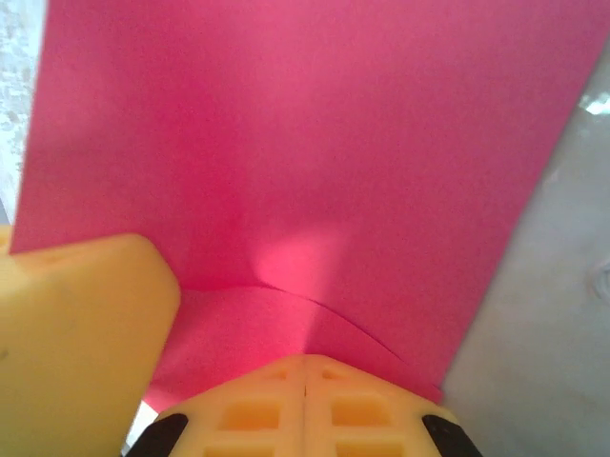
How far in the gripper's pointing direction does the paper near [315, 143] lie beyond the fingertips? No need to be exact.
6 mm
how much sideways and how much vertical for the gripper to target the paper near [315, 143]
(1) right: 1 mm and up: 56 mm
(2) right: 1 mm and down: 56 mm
1
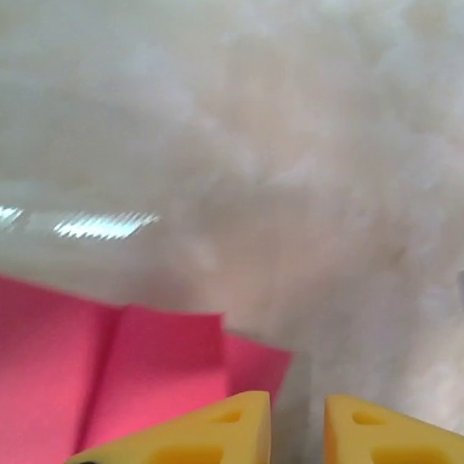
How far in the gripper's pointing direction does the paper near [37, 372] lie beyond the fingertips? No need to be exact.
12 mm
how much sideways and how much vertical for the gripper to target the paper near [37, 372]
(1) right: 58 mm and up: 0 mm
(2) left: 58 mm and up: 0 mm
2
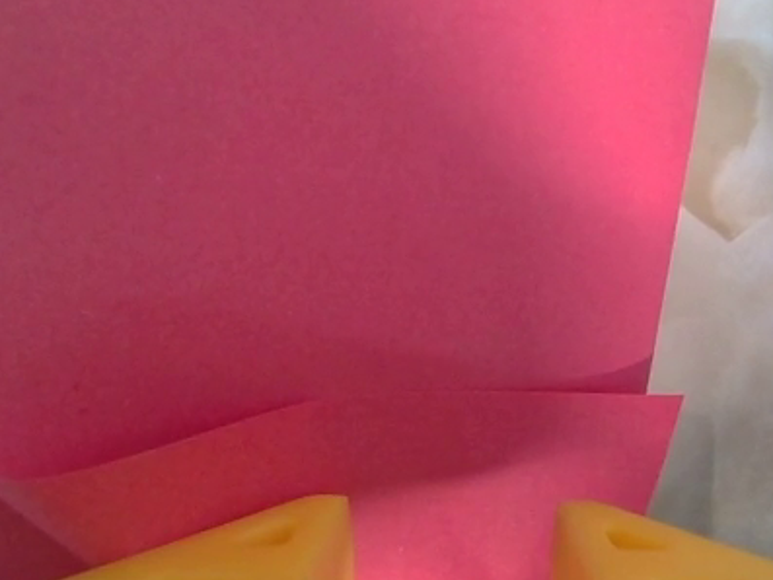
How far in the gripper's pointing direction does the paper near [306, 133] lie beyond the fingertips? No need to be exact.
9 mm
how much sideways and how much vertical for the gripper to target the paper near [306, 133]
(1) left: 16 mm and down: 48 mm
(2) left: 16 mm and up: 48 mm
2
